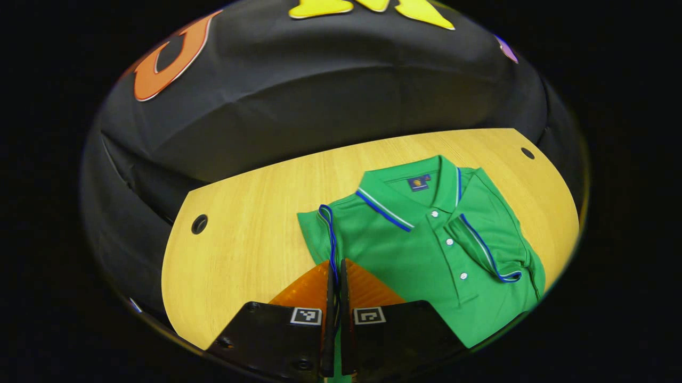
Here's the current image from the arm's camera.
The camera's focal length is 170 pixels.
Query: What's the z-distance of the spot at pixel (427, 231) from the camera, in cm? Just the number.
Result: 17.8
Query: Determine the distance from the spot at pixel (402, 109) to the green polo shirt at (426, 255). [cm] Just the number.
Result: 29.1
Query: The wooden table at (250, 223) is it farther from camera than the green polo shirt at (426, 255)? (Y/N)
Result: Y
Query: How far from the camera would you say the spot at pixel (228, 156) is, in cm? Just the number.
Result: 30.6
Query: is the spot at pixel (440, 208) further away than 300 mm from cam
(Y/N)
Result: N
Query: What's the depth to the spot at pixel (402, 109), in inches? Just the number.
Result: 10.9
